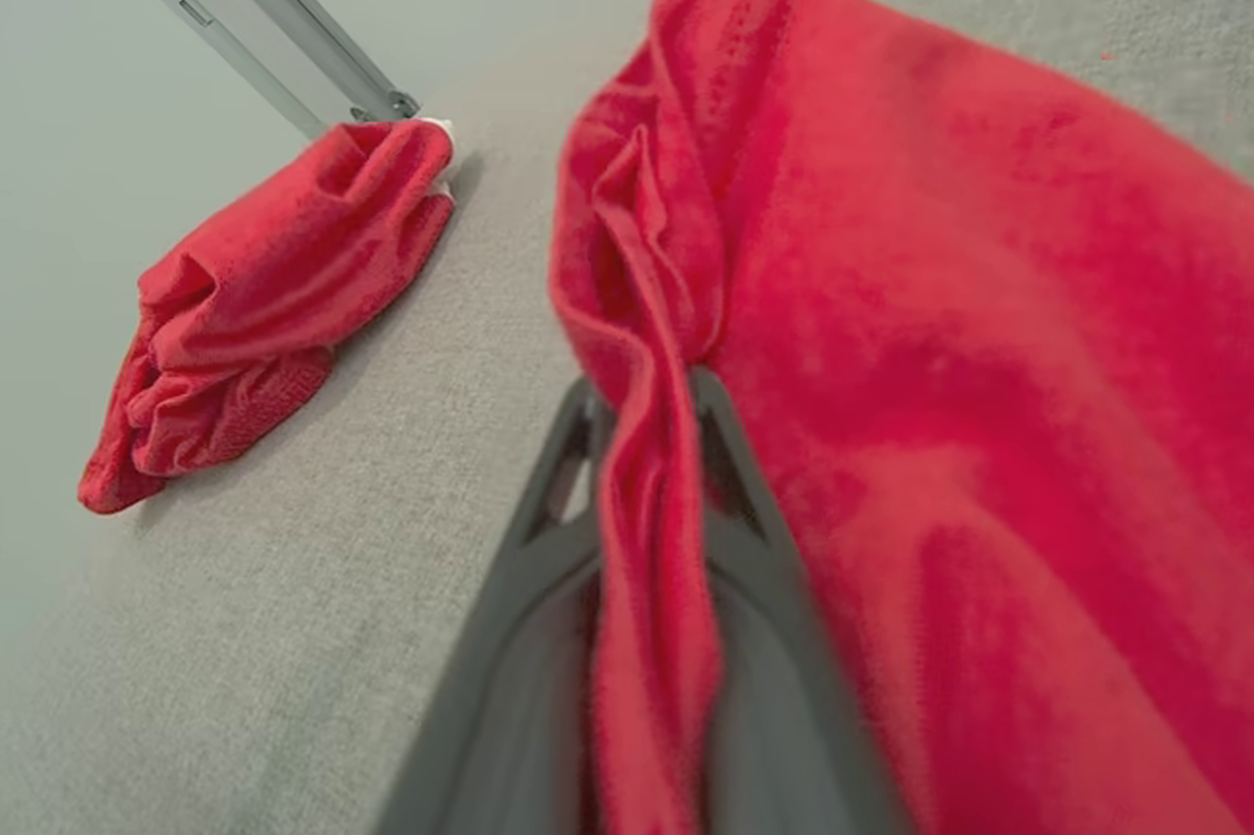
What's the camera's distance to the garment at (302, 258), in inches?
14.1
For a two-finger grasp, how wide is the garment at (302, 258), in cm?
7.7
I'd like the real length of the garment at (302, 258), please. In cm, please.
19.5
